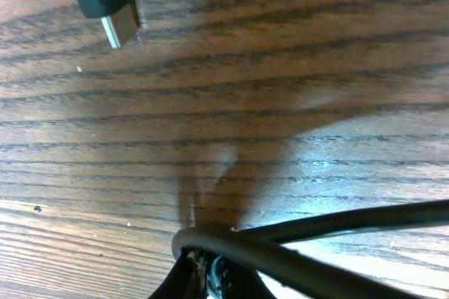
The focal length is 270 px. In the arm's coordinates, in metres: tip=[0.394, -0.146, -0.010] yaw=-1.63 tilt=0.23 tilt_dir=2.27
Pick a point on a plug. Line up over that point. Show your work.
Plug: at (117, 13)
Where the gripper would land: (215, 241)
Error right in the image ~ -0.018 m
Error up in the image ~ 0.074 m
Image right, in the arm's axes = (cos(yaw), sin(yaw)) = (cos(-1.63), sin(-1.63)) = (-0.059, -0.998)
Image up, in the arm's axes = (-sin(yaw), cos(yaw)) = (0.998, -0.059)
Move = error right * image right + error up * image up = -0.018 * (-0.059, -0.998) + 0.074 * (0.998, -0.059) = (0.075, 0.014) m
Goal = tip + move = (0.394, -0.146) + (0.075, 0.014) = (0.469, -0.132) m
Distance to move = sqrt(0.075**2 + 0.014**2) = 0.076 m
Lined up before moving (within 0.02 m)? 0.076 >= 0.02, so no
